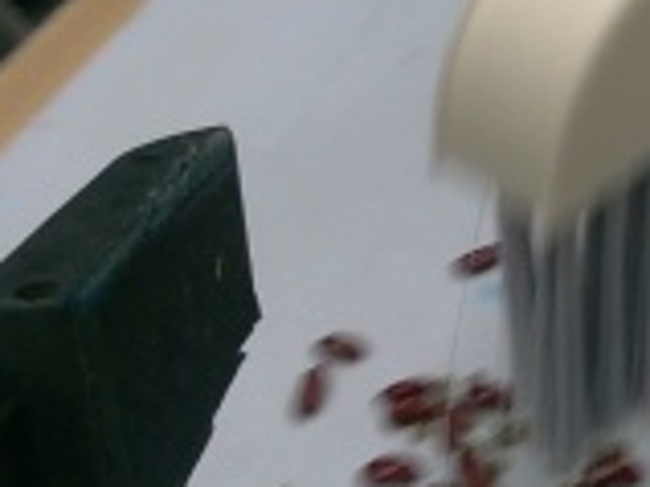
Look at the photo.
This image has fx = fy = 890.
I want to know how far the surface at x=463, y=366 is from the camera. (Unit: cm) Its depth is about 26.6 cm.
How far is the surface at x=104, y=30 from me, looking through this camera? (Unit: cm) It's roughly 53.2 cm from the lens.
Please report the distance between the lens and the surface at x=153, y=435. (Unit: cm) 8.9 cm or so.
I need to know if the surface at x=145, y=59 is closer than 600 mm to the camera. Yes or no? yes
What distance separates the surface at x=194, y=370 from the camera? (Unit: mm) 97 mm from the camera.
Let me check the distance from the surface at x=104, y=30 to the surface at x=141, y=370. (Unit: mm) Just about 475 mm.
